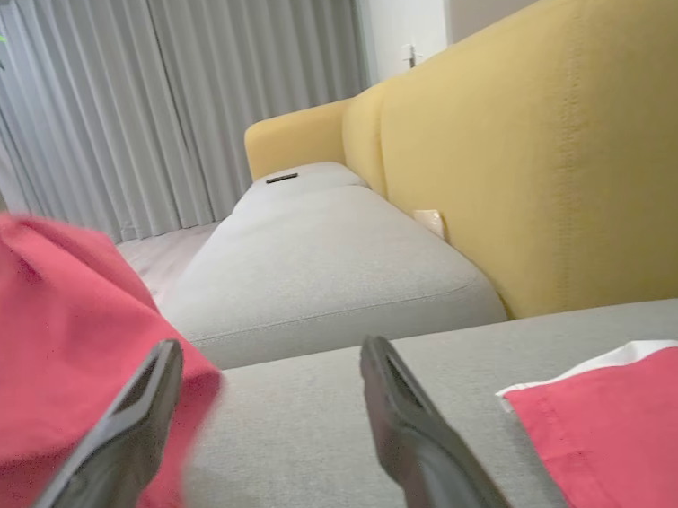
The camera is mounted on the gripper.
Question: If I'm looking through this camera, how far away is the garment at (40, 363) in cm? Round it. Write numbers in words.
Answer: fifteen centimetres

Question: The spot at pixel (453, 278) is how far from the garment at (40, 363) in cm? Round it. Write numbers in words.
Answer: fifty-nine centimetres

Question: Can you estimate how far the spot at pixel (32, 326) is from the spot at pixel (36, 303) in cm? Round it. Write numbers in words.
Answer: one centimetre

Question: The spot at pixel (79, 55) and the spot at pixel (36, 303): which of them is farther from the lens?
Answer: the spot at pixel (79, 55)

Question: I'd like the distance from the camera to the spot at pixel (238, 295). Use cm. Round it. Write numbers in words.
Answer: sixty-eight centimetres

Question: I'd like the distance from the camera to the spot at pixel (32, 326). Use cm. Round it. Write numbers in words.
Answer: sixteen centimetres

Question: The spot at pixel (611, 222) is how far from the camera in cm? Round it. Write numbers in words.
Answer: fifty-six centimetres

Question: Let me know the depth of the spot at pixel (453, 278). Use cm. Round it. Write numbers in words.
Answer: sixty-seven centimetres

